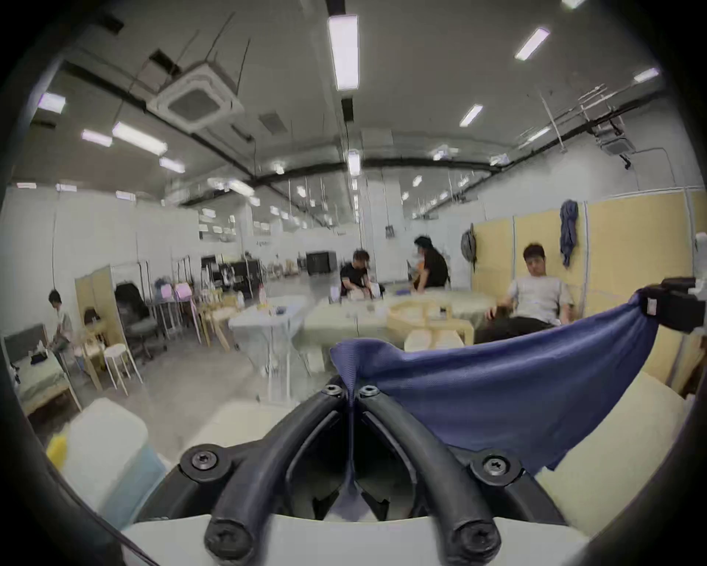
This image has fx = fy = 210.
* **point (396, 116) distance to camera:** 484.1 cm
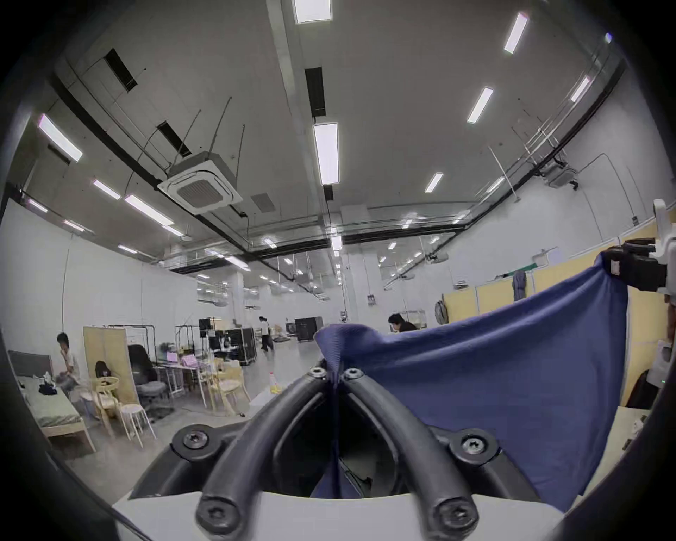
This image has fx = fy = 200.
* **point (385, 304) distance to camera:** 653.1 cm
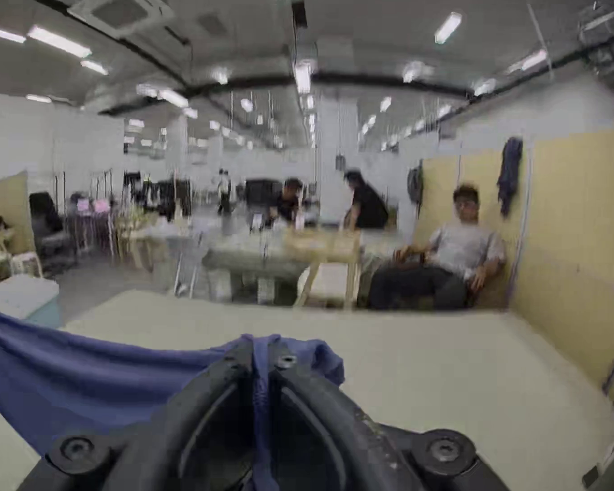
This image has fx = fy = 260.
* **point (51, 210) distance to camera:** 231.5 cm
